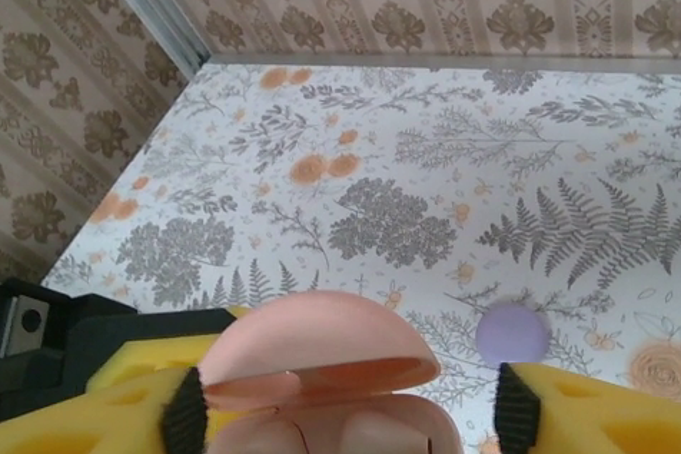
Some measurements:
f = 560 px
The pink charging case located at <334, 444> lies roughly 0.6 in from the fingertips.
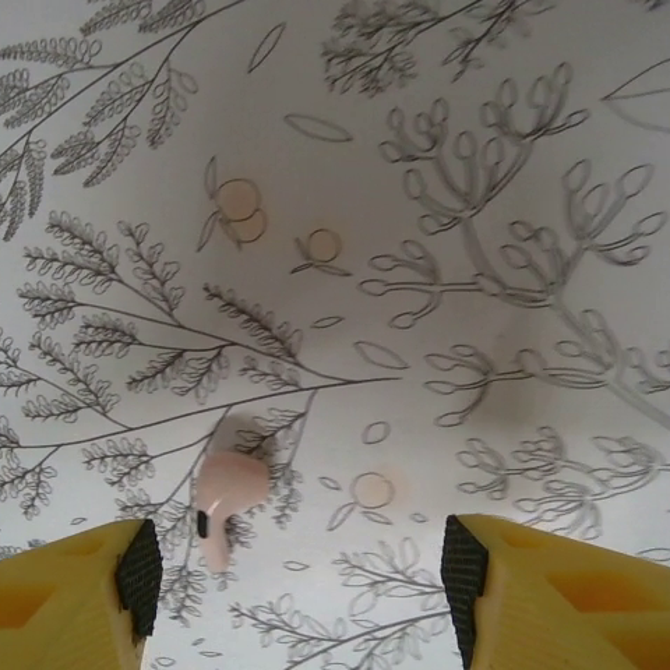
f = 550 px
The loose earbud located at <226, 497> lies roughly 1.1 in from the fingertips.
